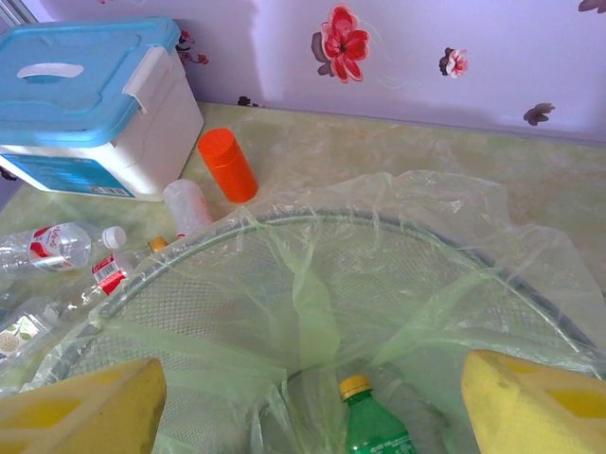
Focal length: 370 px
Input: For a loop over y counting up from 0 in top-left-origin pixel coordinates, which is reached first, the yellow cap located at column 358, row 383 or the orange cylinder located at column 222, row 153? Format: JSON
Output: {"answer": "the orange cylinder"}
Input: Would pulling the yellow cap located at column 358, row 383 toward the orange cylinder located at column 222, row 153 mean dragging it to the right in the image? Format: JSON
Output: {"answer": "no"}
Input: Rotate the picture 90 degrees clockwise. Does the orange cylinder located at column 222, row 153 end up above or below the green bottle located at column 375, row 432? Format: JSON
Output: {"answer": "above"}
